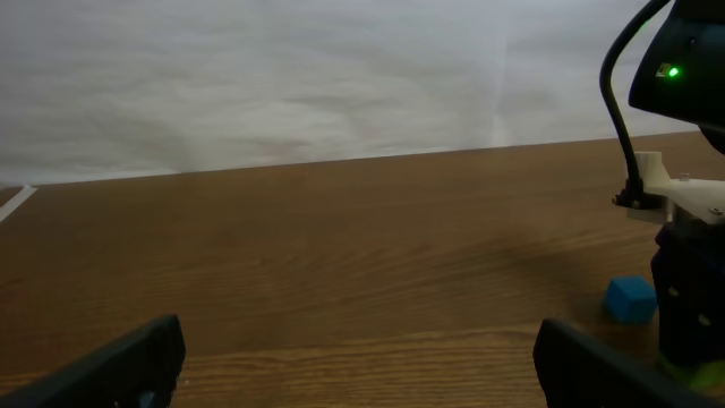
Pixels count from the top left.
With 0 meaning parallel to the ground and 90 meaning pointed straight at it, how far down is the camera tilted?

~30°

